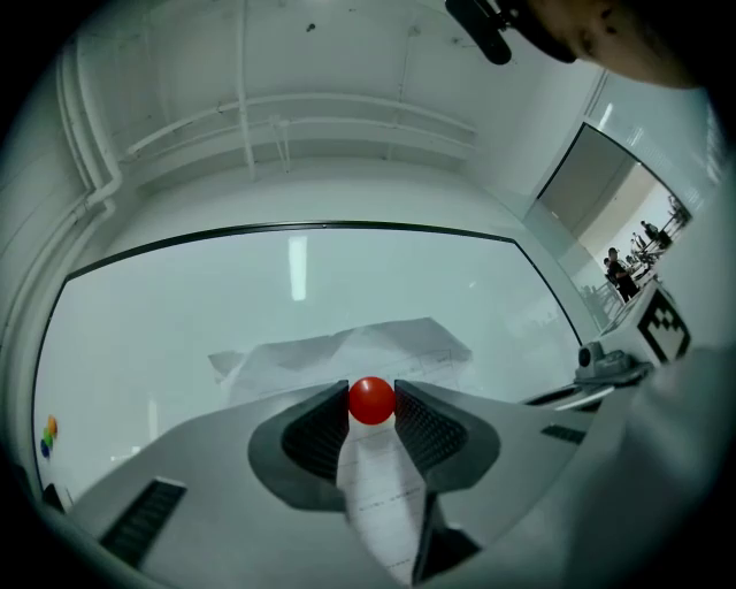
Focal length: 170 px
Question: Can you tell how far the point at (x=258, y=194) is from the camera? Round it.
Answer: 91 centimeters

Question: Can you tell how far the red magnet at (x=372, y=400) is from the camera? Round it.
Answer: 9 centimeters

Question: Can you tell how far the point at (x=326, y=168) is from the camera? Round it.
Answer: 125 centimeters

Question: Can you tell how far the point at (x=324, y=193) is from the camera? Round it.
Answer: 98 centimeters

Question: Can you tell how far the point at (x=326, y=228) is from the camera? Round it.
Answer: 24 centimeters

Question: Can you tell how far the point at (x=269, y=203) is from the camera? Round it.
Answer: 86 centimeters

